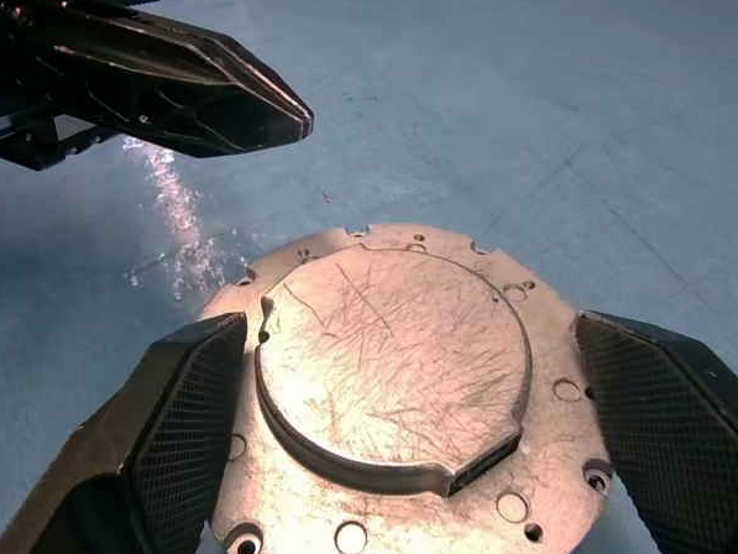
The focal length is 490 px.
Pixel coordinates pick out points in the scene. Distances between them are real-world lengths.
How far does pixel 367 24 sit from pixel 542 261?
24.1 cm

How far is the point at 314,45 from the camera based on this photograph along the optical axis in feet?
1.045

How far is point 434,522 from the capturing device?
0.281 feet

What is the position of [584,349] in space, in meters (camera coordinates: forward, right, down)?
(0.097, 0.042, 0.014)

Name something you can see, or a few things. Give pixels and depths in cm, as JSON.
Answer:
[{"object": "lid", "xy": [393, 366], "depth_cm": 9.4}]

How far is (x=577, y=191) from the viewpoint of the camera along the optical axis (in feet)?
0.702

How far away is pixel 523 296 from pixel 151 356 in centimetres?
7.8

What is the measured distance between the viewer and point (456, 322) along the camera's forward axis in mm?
101

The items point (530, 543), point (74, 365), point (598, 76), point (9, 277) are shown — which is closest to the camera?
point (530, 543)

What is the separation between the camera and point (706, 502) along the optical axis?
66mm

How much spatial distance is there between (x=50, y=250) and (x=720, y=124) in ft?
1.043

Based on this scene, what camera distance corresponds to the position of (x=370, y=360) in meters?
0.095

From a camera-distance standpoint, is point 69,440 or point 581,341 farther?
point 581,341

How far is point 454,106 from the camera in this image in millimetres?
263

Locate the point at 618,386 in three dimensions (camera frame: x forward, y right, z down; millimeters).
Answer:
(85, 43, 19)

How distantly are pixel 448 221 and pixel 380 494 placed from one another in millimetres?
133

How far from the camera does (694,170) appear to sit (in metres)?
0.223

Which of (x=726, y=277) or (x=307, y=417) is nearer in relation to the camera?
(x=307, y=417)
